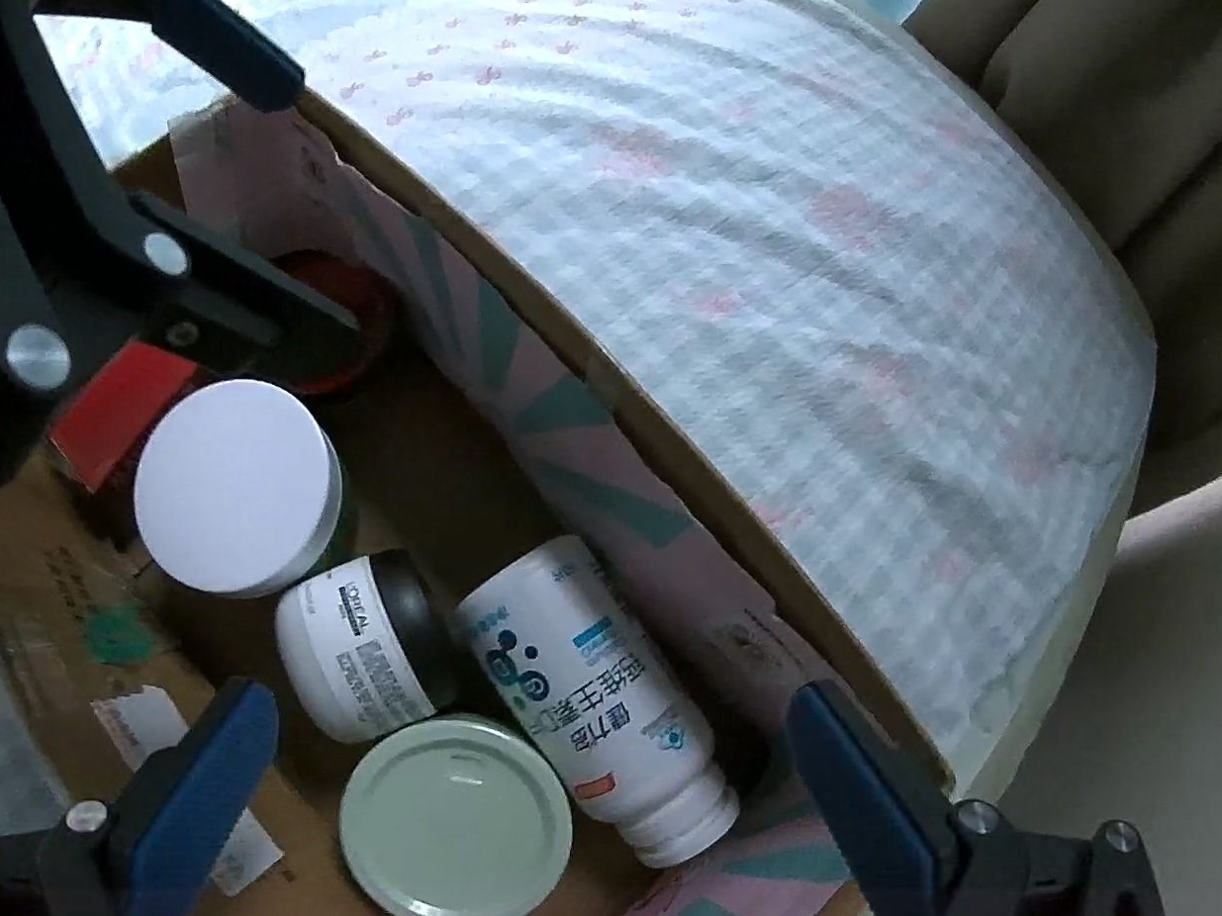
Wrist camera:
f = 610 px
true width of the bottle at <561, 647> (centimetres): 4.4
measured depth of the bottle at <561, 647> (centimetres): 16.2
